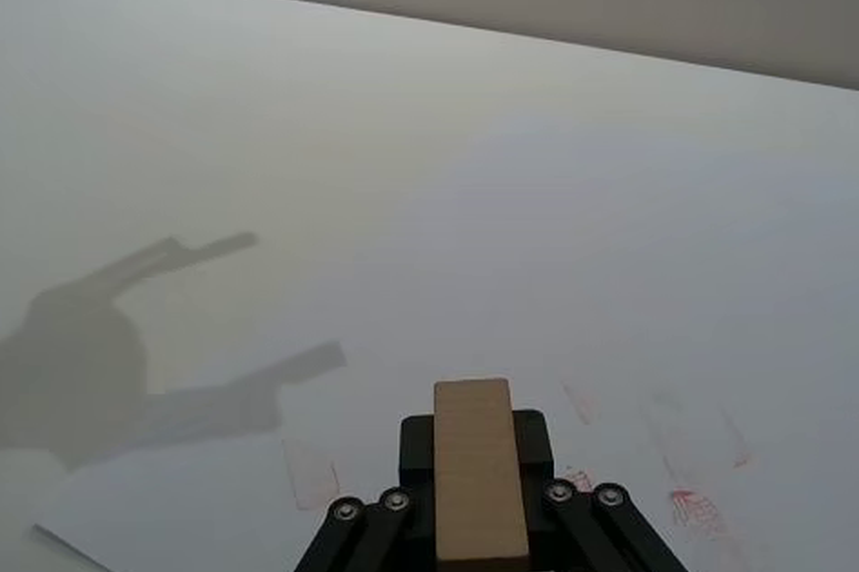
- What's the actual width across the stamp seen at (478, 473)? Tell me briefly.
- Best guess: 0.017 m.
